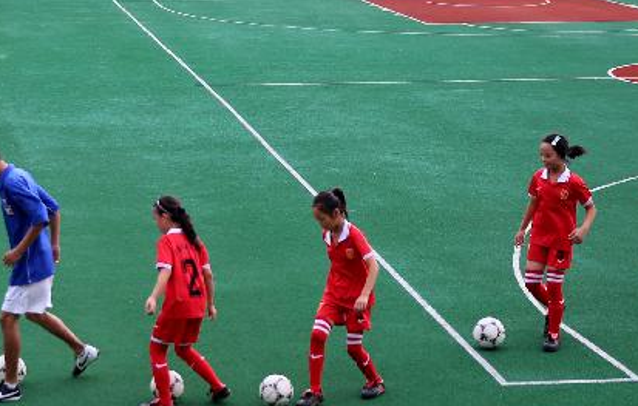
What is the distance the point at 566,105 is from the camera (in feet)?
84.3

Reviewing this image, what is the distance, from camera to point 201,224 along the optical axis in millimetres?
17572

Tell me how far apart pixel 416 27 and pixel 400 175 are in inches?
635

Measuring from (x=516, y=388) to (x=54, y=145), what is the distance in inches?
434

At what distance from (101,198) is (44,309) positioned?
674 centimetres

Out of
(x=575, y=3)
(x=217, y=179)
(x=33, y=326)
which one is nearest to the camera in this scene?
(x=33, y=326)

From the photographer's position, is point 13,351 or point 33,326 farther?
point 33,326

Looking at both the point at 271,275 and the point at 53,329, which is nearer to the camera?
the point at 53,329

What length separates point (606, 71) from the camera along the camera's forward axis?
29.5 meters

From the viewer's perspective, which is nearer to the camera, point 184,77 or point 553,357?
point 553,357

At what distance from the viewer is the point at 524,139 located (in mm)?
22735

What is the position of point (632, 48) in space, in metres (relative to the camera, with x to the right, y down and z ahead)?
(6.55, -3.22, 32.78)

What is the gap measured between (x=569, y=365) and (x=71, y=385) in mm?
4090

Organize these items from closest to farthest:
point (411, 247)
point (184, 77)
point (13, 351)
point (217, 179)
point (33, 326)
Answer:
point (13, 351)
point (33, 326)
point (411, 247)
point (217, 179)
point (184, 77)

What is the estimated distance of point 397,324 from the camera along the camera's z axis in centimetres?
1410

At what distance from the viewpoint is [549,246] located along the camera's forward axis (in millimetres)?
13393

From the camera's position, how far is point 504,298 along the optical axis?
14960 mm

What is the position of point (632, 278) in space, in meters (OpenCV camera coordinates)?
(3.14, 0.76, 15.69)

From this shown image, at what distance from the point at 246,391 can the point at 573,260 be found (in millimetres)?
5301

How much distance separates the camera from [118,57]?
30.6 meters

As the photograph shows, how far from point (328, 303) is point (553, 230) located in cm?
250

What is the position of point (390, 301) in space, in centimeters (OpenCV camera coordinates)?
(67, 94, 1482)

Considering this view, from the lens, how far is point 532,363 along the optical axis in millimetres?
13054
